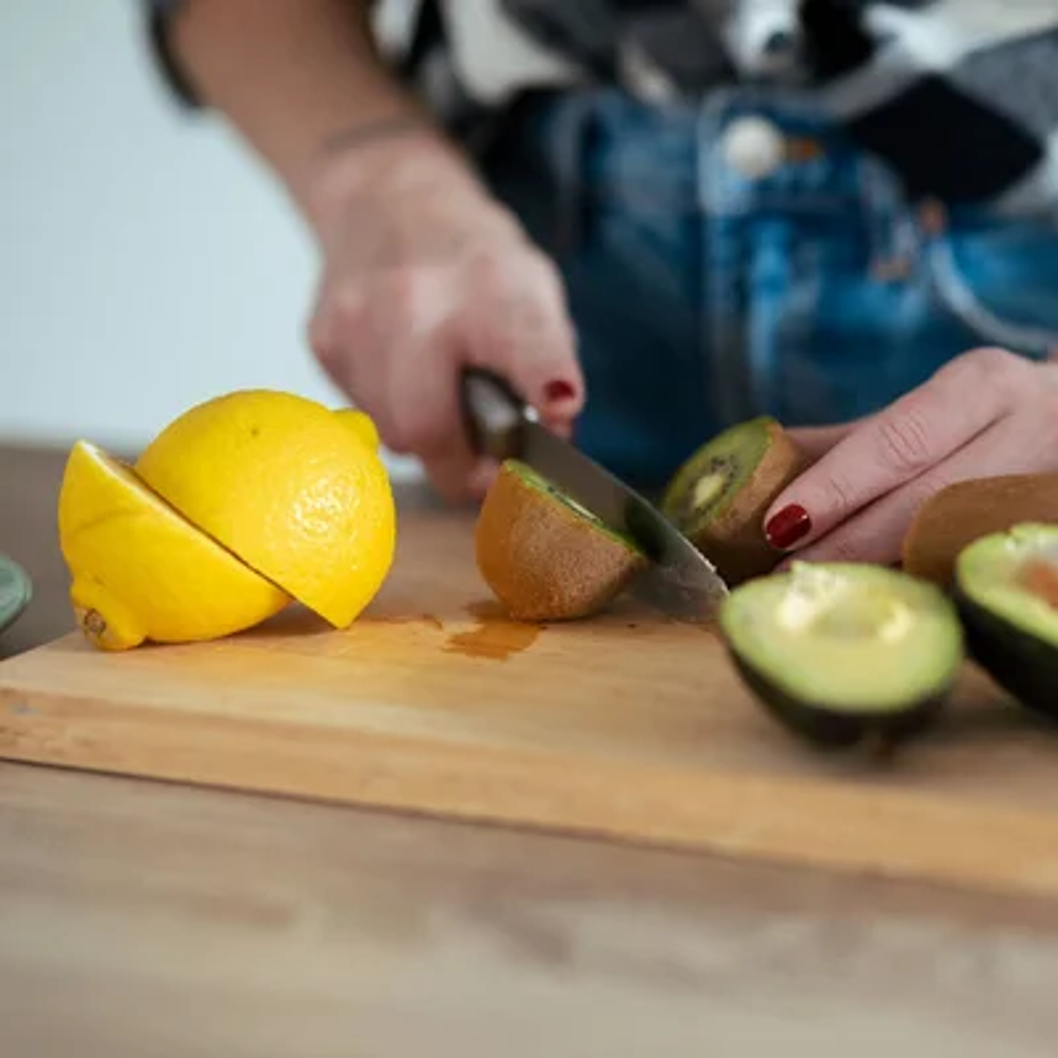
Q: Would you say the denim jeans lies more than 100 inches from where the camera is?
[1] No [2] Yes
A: [1]
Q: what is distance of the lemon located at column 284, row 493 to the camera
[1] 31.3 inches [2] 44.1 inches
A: [1]
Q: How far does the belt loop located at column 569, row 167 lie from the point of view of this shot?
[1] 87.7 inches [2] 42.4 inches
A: [2]
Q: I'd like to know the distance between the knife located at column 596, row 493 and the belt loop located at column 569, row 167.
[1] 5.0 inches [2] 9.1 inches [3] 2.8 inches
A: [2]
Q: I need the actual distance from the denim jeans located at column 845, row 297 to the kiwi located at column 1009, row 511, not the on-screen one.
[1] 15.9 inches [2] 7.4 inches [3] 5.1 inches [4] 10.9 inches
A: [4]
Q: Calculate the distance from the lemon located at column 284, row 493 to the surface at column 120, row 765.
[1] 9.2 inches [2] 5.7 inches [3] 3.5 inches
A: [3]
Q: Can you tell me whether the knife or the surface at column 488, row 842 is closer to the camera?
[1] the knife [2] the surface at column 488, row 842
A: [2]
